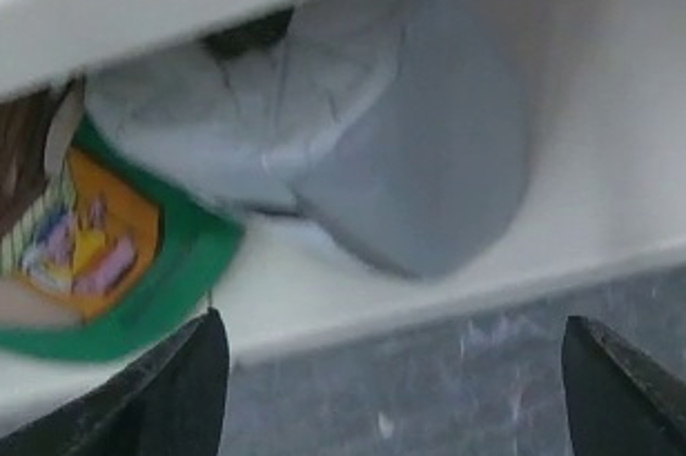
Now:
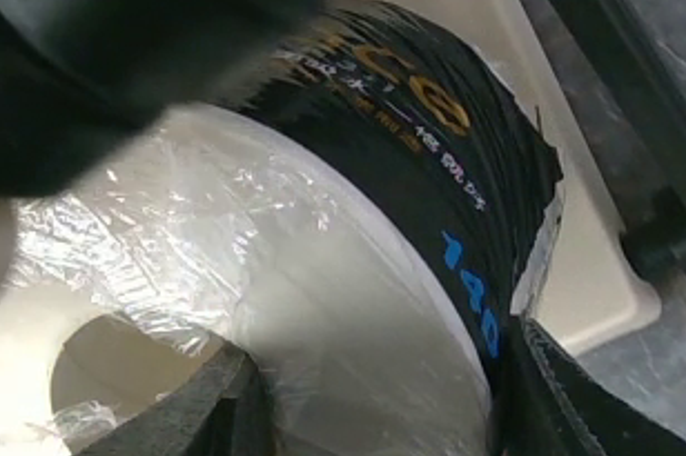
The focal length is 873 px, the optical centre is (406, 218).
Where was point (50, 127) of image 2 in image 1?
moved
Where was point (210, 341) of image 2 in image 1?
moved
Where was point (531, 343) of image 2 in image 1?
on the gripper
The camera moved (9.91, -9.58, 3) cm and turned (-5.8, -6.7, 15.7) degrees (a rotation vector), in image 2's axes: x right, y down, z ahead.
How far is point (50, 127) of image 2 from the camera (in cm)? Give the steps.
In image 1: it moved, so can't triangulate
Depth by eye ≈ 5.2 cm
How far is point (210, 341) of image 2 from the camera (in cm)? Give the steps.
In image 1: it moved, so can't triangulate
Depth by eye ≈ 12.5 cm
